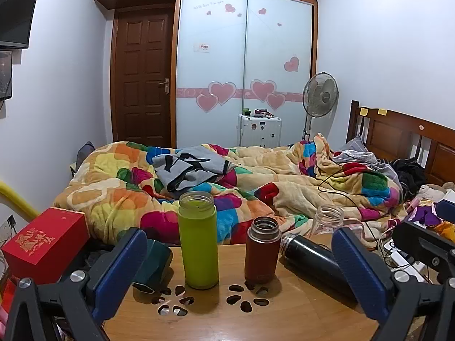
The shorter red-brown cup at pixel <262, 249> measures six centimetres across.
